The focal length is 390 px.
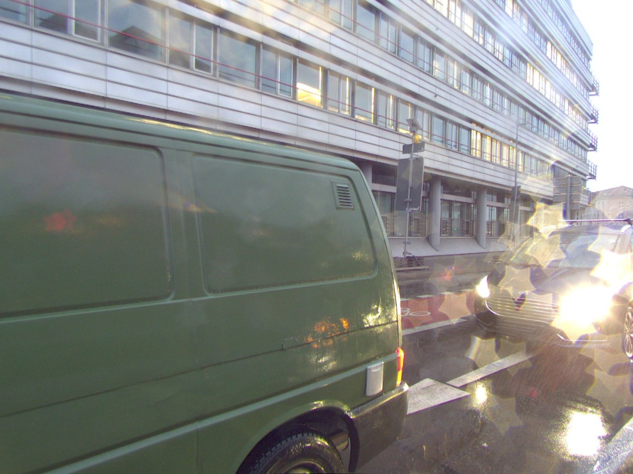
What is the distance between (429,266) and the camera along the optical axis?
15.6 metres

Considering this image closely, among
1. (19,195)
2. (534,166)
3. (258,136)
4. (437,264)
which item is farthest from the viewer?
(534,166)

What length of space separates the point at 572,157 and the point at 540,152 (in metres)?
9.40

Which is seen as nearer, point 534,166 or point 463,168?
point 463,168

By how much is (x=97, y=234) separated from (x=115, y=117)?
0.42 m

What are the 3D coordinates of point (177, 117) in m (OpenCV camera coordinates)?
(-0.54, -0.45, 1.54)

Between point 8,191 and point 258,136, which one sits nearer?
point 8,191

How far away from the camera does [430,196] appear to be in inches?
855

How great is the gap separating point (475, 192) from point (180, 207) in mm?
26652

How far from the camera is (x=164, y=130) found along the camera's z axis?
1420 mm

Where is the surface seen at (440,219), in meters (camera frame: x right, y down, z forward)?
(6.73, -0.90, 21.19)

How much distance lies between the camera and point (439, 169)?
66.4 ft

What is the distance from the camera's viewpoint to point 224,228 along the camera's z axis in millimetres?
1367

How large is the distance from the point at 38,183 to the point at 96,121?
0.26 m

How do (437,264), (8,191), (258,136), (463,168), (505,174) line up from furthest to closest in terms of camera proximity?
(505,174) > (463,168) > (437,264) > (258,136) > (8,191)

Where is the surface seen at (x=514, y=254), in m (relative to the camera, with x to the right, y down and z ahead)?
(3.11, 0.26, 6.15)

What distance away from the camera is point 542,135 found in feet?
101

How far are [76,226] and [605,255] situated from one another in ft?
24.2

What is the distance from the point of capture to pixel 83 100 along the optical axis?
4.32 ft

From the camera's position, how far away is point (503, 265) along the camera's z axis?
591 centimetres

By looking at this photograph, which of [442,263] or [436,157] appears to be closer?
[442,263]

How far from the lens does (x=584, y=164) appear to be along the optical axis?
40.5m

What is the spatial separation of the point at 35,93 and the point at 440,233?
2139 centimetres
